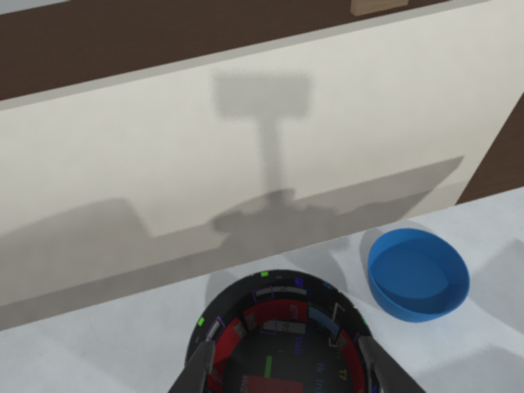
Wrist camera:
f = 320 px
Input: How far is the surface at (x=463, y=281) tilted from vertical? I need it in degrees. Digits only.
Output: 7
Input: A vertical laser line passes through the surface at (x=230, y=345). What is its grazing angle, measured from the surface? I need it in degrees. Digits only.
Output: 3
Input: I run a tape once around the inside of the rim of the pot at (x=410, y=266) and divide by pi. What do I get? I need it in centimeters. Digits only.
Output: 10.0
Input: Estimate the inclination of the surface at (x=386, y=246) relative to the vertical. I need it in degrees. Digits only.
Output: 10
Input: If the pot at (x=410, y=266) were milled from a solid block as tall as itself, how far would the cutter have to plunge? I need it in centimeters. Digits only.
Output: 3.8
